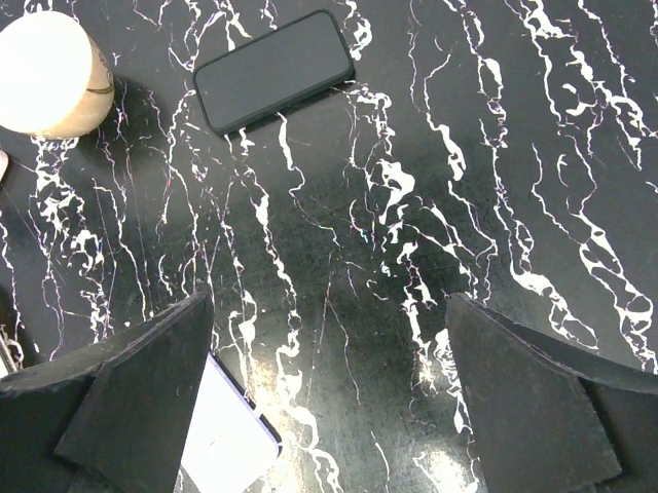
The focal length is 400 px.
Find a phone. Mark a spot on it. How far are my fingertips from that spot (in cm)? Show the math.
Where the fingertips would meet: pixel (328, 303), depth ≈ 14.9 cm
Phone: pixel (300, 59), depth ≈ 37.7 cm
Ahead = object depth - fingertip depth = 37.7 - 14.9 = 22.8 cm
Right of the fingertips ≈ -2.9 cm
Down from the fingertips ≈ -20.0 cm
Straight-line distance = √(ahead² + right² + down²) = √(22.8² + (-2.9)² + (-20.0)²) = 30.5 cm
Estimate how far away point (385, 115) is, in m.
0.366
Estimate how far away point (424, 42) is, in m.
0.369
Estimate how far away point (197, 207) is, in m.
0.386
